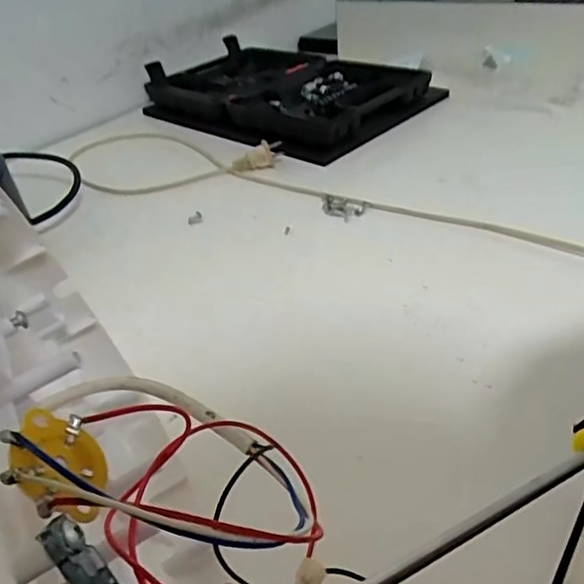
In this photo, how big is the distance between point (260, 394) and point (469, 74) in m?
0.58

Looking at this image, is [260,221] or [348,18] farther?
[348,18]

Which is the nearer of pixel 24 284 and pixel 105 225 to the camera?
pixel 24 284

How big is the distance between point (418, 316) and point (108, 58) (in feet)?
2.05

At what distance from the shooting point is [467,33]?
0.77 m

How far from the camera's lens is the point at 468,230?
0.47 m

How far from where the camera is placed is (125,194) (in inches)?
23.68

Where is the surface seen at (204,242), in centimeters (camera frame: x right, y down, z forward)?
(-7.8, -4.4, 50.7)

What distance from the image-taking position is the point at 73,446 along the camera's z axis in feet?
0.49

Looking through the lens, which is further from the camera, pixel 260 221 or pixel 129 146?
pixel 129 146

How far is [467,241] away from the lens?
454 mm

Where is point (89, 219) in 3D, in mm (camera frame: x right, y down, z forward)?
(-206, -74, 574)

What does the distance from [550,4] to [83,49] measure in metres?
0.61

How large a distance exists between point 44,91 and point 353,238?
490 millimetres

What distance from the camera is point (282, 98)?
720mm

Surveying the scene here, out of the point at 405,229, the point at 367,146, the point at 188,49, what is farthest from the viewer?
the point at 188,49

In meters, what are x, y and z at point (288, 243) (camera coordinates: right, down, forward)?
(-0.003, -0.042, 0.483)

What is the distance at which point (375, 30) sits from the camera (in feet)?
2.84

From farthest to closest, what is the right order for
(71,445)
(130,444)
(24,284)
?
(130,444) > (24,284) > (71,445)

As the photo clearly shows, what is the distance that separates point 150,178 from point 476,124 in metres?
0.41

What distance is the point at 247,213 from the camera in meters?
0.54

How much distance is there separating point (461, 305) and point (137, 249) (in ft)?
0.98

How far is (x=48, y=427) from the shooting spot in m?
0.15
